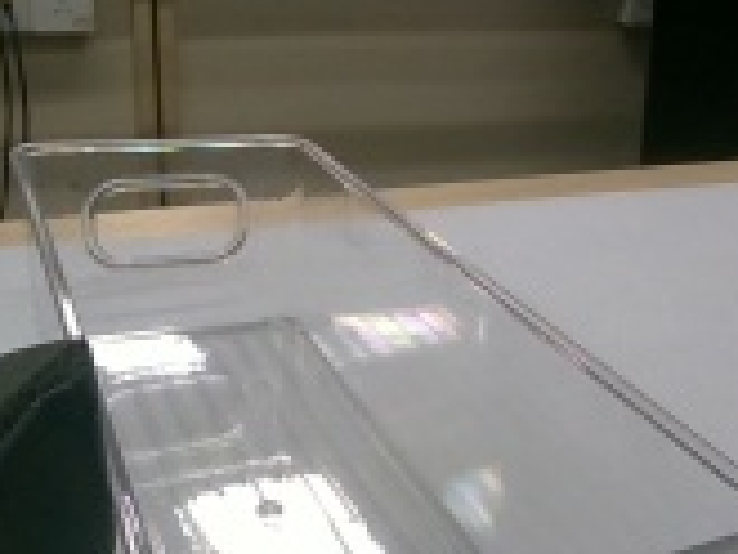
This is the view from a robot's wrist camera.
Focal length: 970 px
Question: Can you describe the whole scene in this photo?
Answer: A clear plastic container with an oval handle cutout stands on a pale surface with a light wood-coloured edge, and bright reflections show on the plastic. A dark object, probably part of the gripper, pokes in at the lower left. Behind are a beige wall, some dark cables on the left and a dark area at the upper right.

Question: How far would I have to move to get from the point at (360,100) to the point at (154,422) in a straight line in cm? Number only.
Answer: 147.0

Question: Let me know the depth of the point at (632,252). Report lengths in cm. Number only.
Answer: 47.8

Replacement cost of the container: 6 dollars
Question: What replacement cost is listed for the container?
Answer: The listed replacement cost is 6 dollars.

Question: Guess how far the point at (292,386) is from the lens. Report lengths in cm. Number only.
Answer: 33.8

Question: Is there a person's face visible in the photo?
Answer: No, there is no face visible.

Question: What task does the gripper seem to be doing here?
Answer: It seems to be reaching for or handling a clear plastic container.

Question: Distance to the point at (686,261) exceeds distance to the bin near (413,516) by how much in cm? Number only.
Answer: 20.0

